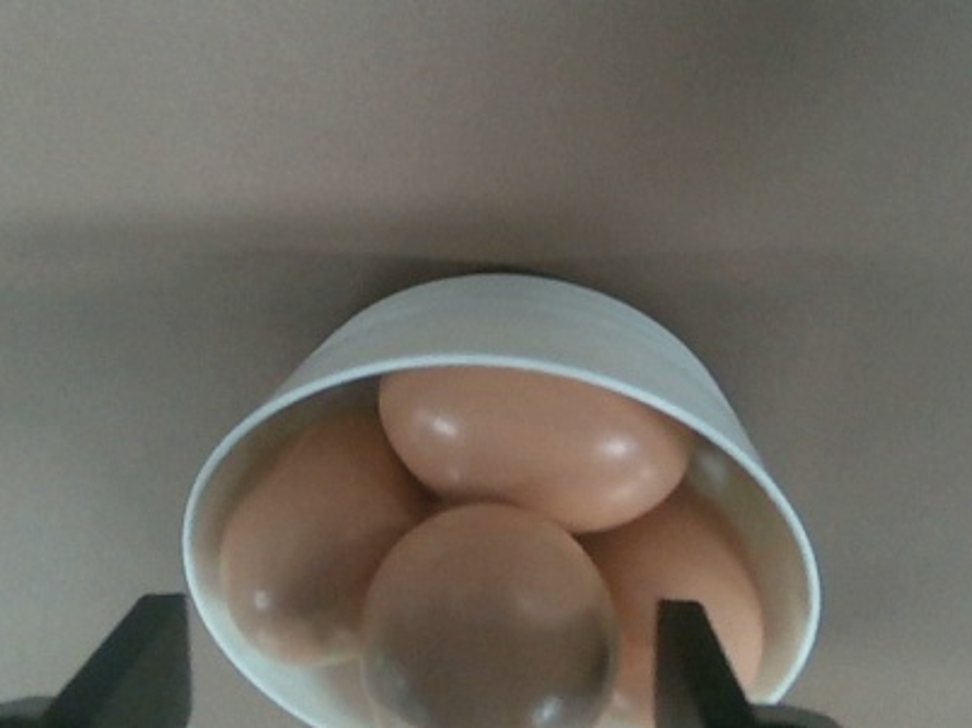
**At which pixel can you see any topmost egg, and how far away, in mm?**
column 487, row 639, 140 mm

